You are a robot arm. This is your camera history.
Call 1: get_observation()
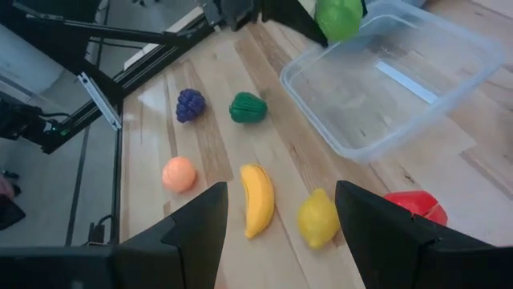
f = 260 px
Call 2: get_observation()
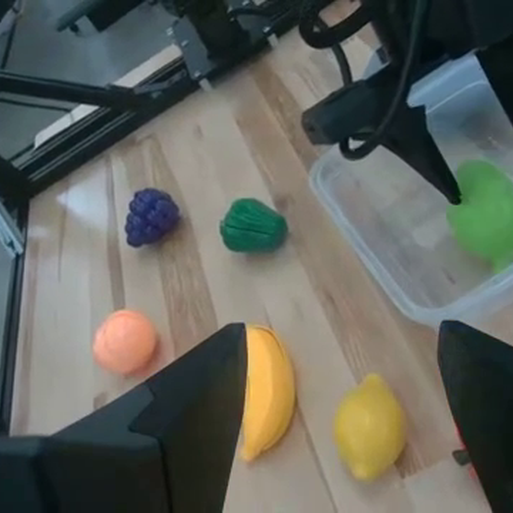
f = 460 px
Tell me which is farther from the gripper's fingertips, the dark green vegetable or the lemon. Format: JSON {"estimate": "dark green vegetable"}
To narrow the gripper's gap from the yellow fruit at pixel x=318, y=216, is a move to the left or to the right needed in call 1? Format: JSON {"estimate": "right"}
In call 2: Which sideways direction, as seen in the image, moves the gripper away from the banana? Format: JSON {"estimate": "right"}
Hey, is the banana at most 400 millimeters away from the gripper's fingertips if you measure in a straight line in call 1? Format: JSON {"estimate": true}
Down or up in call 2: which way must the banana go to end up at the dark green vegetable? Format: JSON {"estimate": "up"}
